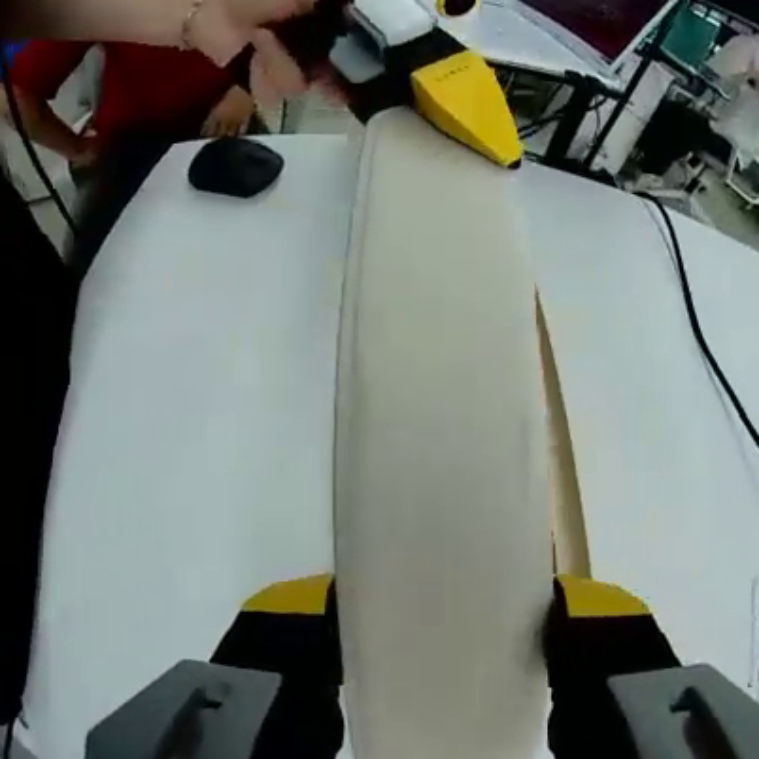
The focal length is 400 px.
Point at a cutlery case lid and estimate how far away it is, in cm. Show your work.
Position in the image: (440, 435)
Opposite edges: (335, 444), (550, 444)
Size in pixels = 550 - 335 = 215 px
Real size ~ 5.9 cm
Depth = focal length * real size / size in pixels = 400 * 5.9 / 215 = 11.0 cm
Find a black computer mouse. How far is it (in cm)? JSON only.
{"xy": [233, 167], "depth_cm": 26.7}
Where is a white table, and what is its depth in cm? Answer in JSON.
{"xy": [206, 454], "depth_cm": 20.0}
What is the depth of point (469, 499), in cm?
10.0
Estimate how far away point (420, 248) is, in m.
0.115
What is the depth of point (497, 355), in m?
0.111
